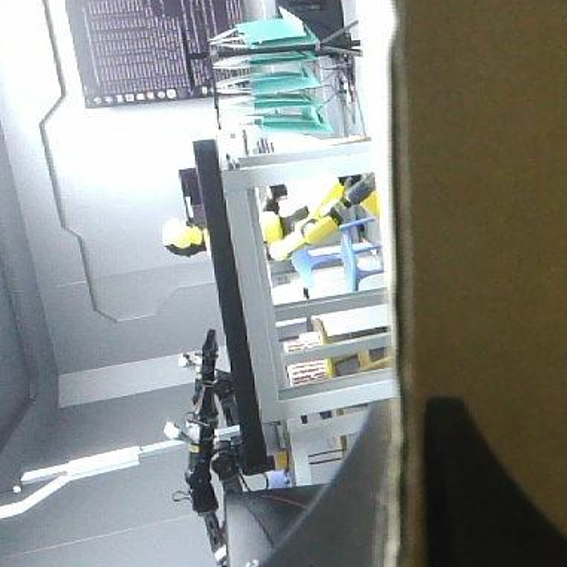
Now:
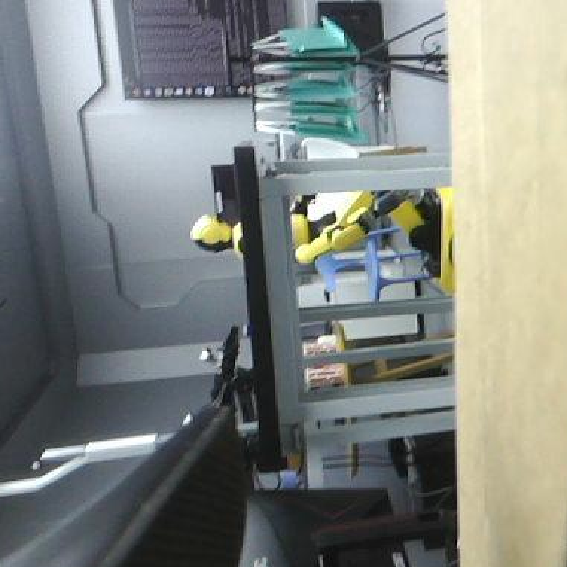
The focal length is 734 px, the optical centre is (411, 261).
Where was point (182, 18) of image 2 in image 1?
[138, 20]
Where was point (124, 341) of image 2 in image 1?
[104, 355]
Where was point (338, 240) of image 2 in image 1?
[312, 234]
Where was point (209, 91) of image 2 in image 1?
[171, 93]
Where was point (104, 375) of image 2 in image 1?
[85, 394]
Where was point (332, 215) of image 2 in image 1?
[304, 209]
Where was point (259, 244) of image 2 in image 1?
[227, 242]
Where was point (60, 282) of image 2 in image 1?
[33, 299]
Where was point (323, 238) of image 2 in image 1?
[297, 234]
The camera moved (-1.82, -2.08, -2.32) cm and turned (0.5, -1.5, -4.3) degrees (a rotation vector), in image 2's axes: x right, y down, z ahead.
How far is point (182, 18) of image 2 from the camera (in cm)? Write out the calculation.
Match in image 1: (138, 20)
Lens distortion: small
Corrected for the turn = (138, 20) rotated by (-0.5, 1.5, 4.3) degrees = (179, 10)
Parallax in y = 10 - 18 = -8 px, too small to triangulate
Depth ~ 486.4 cm
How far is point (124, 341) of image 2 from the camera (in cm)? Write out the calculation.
Match in image 1: (104, 355)
Lens distortion: small
Corrected for the turn = (104, 355) rotated by (-0.5, 1.5, 4.3) degrees = (120, 338)
Parallax in x = 120 - 124 = -4 px, too small to triangulate
Depth ~ 523.0 cm
